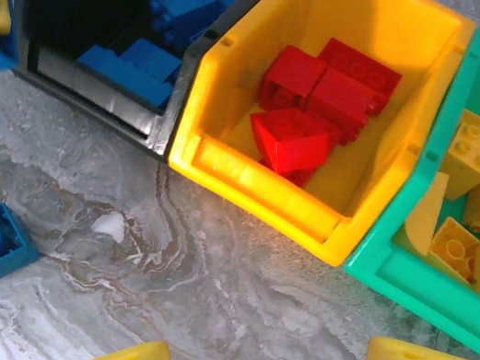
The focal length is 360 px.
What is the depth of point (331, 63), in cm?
27.5
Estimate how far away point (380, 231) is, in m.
0.190
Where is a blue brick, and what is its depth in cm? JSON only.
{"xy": [3, 248], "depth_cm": 19.7}
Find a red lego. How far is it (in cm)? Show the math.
Position in the image: (345, 59)
Endpoints: (319, 56), (390, 97)
Span in the image = √((390 − 319)² + (97 − 56)²) = 82 px
Actual span ≈ 6.2 cm
Depth = focal length × actual span ÷ span in the image = 360 × 6.2 ÷ 82 = 27.2 cm
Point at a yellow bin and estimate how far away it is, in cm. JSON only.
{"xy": [416, 37], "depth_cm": 25.0}
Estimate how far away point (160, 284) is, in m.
0.218
